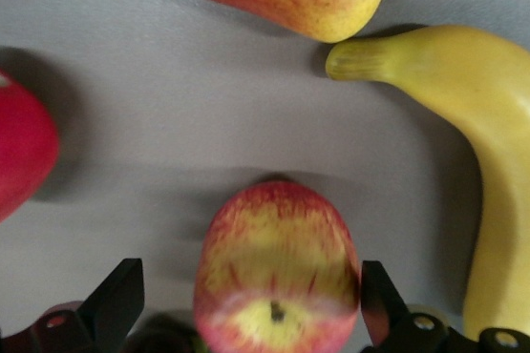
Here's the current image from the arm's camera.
1. The banana at (x=516, y=184) — how much sideways and how much up or down to line up? (Unit: cm)
Shift it 10.8 centimeters to the right and 4.6 centimeters up.
2. For the fingertips to meet the apple at (x=277, y=275), what sideways, vertical and forward/back shift is required? (Unit: cm)
1.1 centimeters to the right, 1.7 centimeters up and 3.1 centimeters back from the fingertips.
3. Estimate the straight-line distance from the gripper tips to the plain red fruit at (x=0, y=155). (Unit: cm)
Something like 11.0 centimeters.
